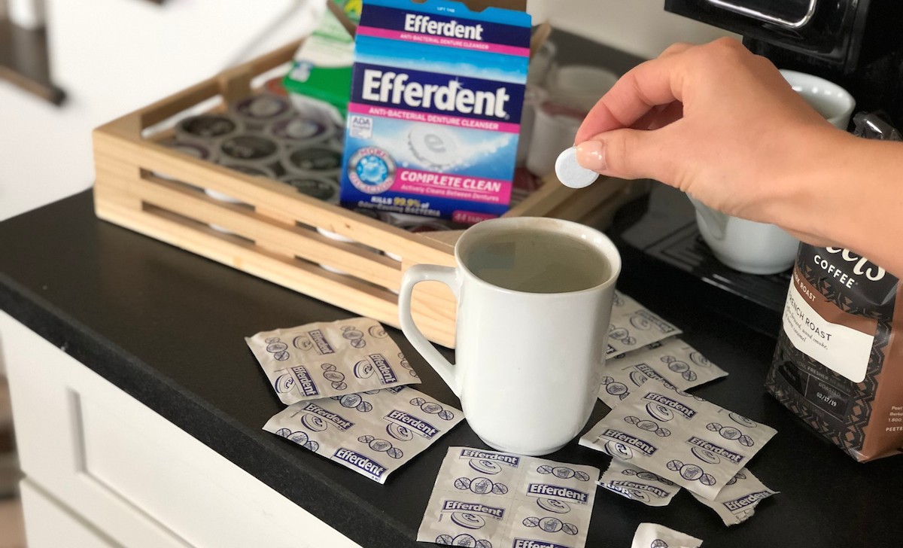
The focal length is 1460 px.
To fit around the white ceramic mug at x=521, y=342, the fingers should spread 9.1 cm.
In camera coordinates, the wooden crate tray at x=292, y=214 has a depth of 83.5 cm.
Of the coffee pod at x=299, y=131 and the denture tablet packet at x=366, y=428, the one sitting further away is the coffee pod.
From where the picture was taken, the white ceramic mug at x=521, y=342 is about 70.2 cm away.
